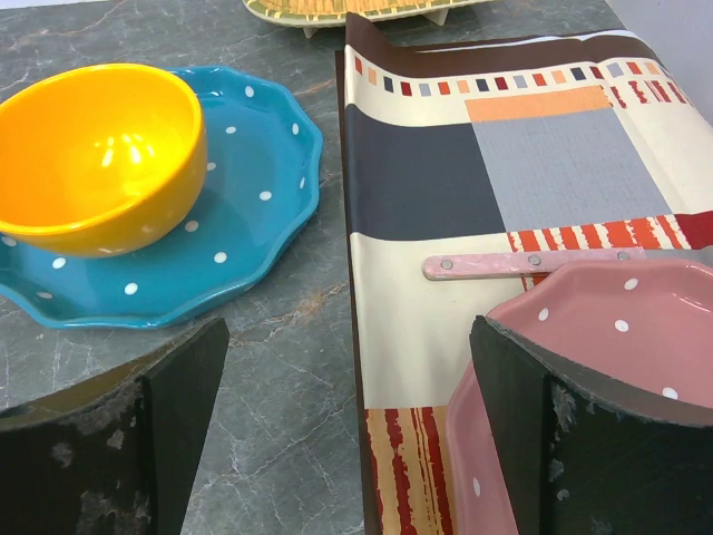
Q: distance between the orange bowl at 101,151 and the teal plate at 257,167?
85 millimetres
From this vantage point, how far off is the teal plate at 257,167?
270 millimetres
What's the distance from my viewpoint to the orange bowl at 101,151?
237 millimetres
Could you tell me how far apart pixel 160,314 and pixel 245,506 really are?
101 millimetres
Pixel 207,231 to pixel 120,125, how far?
74 millimetres
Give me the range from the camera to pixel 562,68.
321 millimetres
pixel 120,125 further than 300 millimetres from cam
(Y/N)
N
